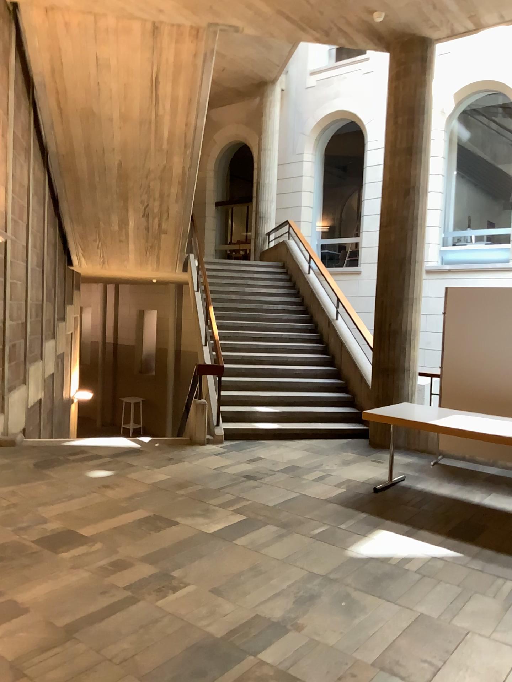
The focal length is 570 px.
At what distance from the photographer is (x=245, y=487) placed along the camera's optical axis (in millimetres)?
4957

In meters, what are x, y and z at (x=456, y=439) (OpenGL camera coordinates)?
(1.63, -0.86, -4.63)

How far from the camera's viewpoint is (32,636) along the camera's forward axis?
2.71 metres

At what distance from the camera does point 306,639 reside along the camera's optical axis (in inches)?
108

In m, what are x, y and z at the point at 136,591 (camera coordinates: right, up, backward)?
(-0.66, -1.43, -3.15)

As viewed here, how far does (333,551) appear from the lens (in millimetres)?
3758

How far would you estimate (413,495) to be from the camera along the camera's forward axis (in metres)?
4.87

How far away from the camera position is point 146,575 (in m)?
3.34

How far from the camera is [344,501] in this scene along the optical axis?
4703mm

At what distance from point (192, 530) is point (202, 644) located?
1.36 metres

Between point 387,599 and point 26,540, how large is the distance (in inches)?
90.2

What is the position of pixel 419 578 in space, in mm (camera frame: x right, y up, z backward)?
(983, -1470, -3424)

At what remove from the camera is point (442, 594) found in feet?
10.6

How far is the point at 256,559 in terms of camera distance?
3592 millimetres
